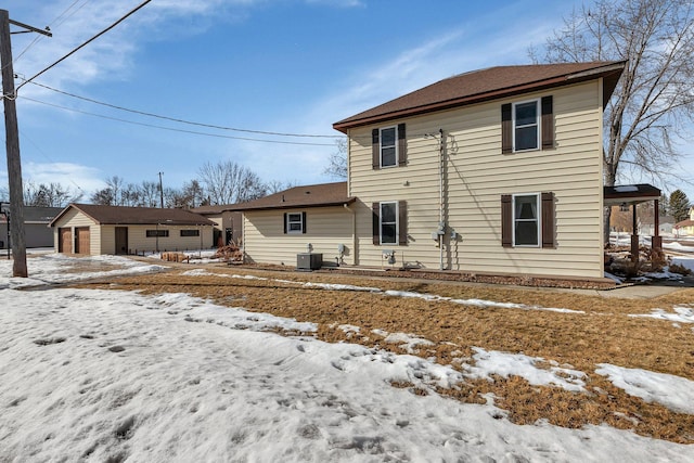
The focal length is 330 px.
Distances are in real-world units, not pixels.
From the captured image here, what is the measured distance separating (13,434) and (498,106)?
11738 millimetres

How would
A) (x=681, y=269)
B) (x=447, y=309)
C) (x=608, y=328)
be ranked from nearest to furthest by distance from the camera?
1. (x=608, y=328)
2. (x=447, y=309)
3. (x=681, y=269)

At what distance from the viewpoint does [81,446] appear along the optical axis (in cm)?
233

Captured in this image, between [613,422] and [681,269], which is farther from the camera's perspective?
[681,269]

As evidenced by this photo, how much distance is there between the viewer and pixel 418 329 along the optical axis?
5.16 metres

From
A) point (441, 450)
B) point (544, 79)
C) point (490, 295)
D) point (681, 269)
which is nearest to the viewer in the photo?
point (441, 450)

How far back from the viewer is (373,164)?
1239cm

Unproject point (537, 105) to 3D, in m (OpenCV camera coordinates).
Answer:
(5.54, -3.66, 9.51)

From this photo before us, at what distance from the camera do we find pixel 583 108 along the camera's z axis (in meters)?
8.89

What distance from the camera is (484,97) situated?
1002 cm

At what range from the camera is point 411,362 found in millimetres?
3871

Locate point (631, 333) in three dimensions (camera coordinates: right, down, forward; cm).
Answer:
(419, 150, 482)

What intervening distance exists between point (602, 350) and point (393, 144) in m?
9.35

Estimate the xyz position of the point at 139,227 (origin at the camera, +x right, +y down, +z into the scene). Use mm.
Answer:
(-16291, -340, 25641)

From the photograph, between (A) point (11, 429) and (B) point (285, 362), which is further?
(B) point (285, 362)

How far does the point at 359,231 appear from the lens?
12.7 meters

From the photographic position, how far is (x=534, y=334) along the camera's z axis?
4.85 m

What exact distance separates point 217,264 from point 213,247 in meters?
16.2

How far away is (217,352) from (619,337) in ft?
18.2

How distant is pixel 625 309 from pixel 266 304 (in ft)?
23.2

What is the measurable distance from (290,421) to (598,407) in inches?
107

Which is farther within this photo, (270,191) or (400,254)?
(270,191)

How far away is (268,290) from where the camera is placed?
8695mm
